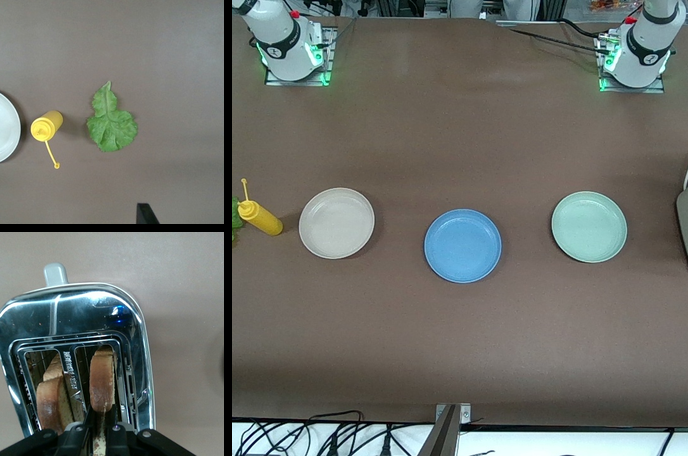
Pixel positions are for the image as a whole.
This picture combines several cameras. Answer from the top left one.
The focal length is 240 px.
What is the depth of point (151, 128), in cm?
59.6
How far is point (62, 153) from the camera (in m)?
0.62
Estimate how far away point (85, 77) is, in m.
0.58
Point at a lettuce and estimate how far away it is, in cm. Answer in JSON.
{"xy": [111, 124], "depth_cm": 58.0}
